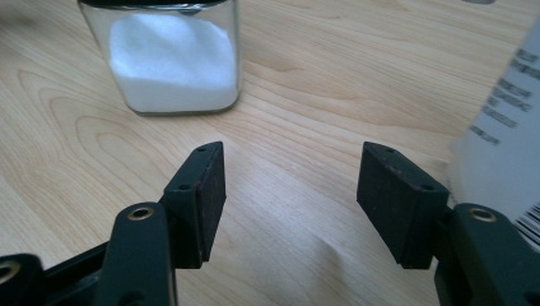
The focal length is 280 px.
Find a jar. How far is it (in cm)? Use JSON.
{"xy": [171, 60], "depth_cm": 14.5}
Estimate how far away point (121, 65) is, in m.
0.141
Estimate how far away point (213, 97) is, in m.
0.159
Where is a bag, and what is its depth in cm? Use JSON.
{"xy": [503, 134], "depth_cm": 8.9}
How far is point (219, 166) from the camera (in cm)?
9.8
